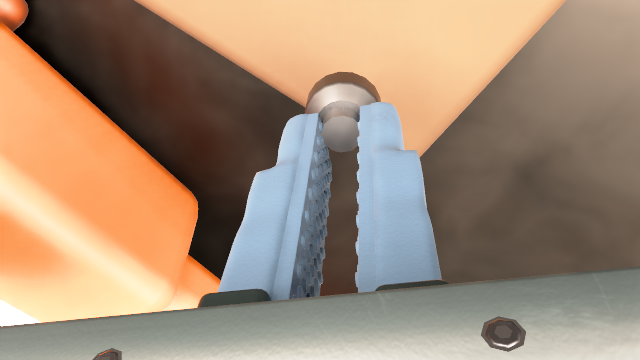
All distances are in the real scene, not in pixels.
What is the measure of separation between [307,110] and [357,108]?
1.6 centimetres

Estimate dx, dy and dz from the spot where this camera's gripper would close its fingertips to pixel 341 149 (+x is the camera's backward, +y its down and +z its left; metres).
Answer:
(0.005, 0.004, 0.001)

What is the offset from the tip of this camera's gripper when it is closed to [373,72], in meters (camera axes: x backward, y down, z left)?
(-0.035, -0.027, -0.012)

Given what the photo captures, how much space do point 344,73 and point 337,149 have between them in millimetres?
24

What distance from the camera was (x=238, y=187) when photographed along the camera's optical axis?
0.815 feet

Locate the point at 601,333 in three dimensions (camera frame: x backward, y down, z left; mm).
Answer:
(-55, 17, -31)

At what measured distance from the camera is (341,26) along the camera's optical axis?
17.8cm

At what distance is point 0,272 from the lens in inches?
7.18

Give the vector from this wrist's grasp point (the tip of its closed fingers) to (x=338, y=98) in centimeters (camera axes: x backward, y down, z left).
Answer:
(0.7, -1.1, 0.2)

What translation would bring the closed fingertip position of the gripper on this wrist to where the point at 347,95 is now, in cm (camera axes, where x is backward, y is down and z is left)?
(0.7, -1.2, 0.0)

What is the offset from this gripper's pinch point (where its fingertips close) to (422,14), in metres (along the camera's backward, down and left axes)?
(-0.022, -0.044, -0.028)

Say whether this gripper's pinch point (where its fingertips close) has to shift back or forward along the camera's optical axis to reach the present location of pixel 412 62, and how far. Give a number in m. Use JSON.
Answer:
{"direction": "forward", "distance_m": 0.032}

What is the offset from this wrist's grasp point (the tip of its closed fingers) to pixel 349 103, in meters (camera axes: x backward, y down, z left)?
(0.007, -0.009, -0.001)

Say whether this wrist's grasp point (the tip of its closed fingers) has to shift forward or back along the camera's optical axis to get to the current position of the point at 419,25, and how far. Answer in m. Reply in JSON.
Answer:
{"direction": "forward", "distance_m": 0.024}

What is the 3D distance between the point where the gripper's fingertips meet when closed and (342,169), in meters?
0.086

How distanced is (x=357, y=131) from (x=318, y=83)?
0.070ft

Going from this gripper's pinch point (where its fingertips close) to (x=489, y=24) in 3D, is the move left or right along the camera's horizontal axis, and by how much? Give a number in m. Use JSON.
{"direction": "right", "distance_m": 0.051}

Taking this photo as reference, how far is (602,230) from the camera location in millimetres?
246

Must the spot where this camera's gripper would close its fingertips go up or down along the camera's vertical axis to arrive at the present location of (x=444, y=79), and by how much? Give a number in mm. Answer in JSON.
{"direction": "up", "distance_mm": 24}

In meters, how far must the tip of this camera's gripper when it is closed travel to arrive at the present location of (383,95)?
0.047
